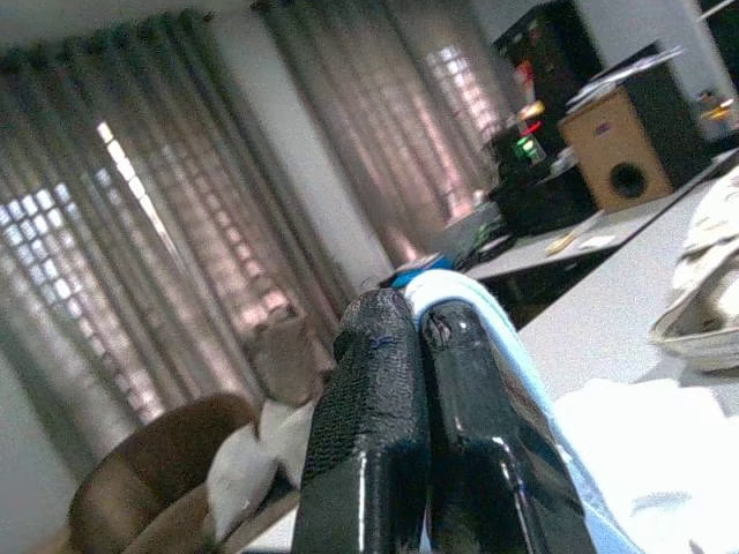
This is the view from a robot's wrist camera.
Operator: Need depth of the spot at pixel (714, 326) from the camera. In centimeters, please. No need to be exact.
Robot: 51 cm
Operator: Please tell me the depth of the spot at pixel (701, 410) as seen from the camera. In centimeters, please. No need to be exact.
Robot: 45 cm
Operator: By what amount is the spot at pixel (719, 403) deeper than the spot at pixel (422, 289)? In centimeters, please. No need to be exact.
Robot: 36 cm
Operator: Please compute the straight-line distance between the spot at pixel (433, 491) and the spot at pixel (719, 403). In centimeters, please. No need to be exact.
Robot: 52 cm
Operator: For this image, determine the depth of the spot at pixel (433, 491). In centimeters, please. No need to be exact.
Robot: 6 cm
Operator: Let me know the depth of the spot at pixel (447, 455). In centimeters, please. No need to be exact.
Robot: 6 cm
